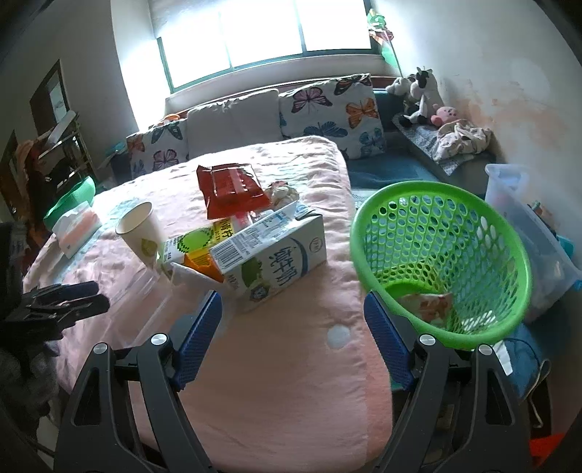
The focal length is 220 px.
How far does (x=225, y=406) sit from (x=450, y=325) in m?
0.411

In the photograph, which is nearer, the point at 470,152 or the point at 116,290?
the point at 116,290

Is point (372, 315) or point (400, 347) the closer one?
point (400, 347)

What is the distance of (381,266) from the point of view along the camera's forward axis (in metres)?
0.413

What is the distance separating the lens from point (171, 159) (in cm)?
118.9

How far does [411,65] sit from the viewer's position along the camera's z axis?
99.1 cm

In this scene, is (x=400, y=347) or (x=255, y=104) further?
(x=255, y=104)

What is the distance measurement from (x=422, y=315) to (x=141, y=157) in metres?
1.619

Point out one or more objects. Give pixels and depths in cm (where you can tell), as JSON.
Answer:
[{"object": "green basket", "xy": [444, 255], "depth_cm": 36.0}, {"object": "tissue pack", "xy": [76, 226]}, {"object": "milk carton", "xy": [273, 262], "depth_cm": 19.9}, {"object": "green bowl", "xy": [69, 198]}, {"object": "clear plastic bin", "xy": [527, 226]}]

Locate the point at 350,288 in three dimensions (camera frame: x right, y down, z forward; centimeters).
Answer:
(5.7, 5.4, 21.3)

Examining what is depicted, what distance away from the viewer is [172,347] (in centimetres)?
6.9

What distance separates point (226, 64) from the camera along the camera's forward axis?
1.595 metres

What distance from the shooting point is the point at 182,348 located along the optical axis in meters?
0.069

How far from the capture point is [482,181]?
0.666 m

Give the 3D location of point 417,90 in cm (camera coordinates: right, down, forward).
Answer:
(68.0, -79.0, 89.9)

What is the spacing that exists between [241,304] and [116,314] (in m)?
0.163

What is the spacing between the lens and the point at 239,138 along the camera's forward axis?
1130mm

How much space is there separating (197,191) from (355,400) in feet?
1.527
